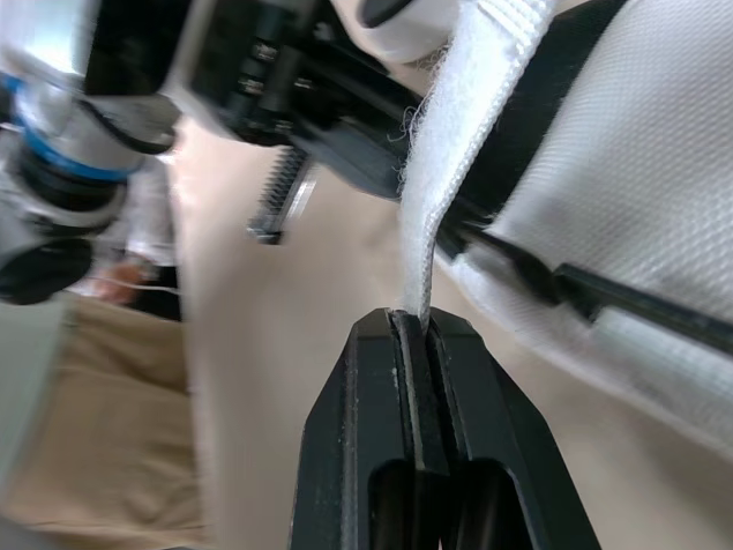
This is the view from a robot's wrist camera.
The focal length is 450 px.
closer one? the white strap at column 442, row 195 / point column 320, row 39 the white strap at column 442, row 195
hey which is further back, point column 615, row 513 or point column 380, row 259 point column 380, row 259
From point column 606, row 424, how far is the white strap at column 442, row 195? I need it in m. ~0.062 m
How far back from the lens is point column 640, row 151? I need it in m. ~0.087 m
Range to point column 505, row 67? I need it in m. ~0.066 m
